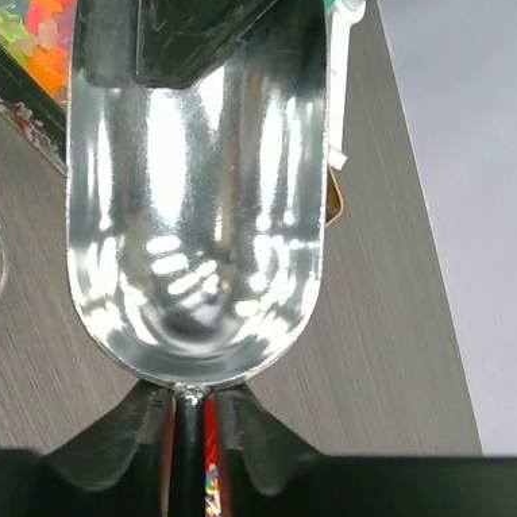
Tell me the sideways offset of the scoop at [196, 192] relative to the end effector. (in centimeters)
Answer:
right 0.1
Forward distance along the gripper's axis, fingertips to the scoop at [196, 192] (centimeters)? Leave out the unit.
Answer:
1.8
